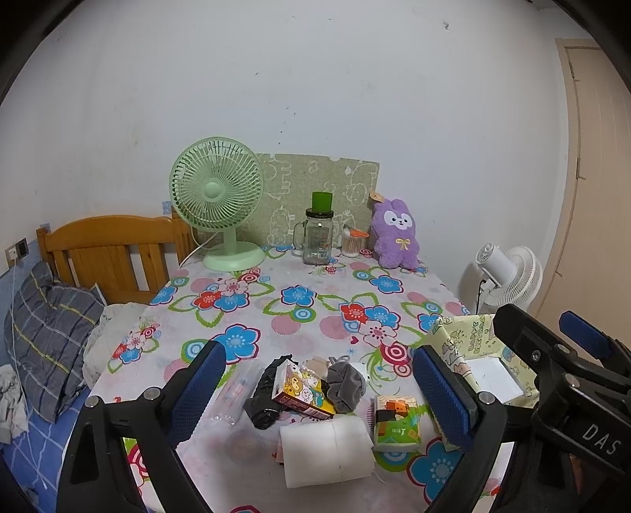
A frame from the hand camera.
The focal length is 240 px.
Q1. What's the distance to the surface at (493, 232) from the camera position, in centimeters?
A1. about 81.0 centimeters

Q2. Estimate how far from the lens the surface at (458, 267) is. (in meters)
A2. about 0.869 meters

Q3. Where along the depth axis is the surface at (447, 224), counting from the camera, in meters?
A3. about 0.783 meters

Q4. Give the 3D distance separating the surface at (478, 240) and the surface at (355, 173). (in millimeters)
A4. about 578 millimeters

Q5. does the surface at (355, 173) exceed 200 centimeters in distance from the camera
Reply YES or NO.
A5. NO

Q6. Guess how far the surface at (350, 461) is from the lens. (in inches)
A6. about 7.4 inches

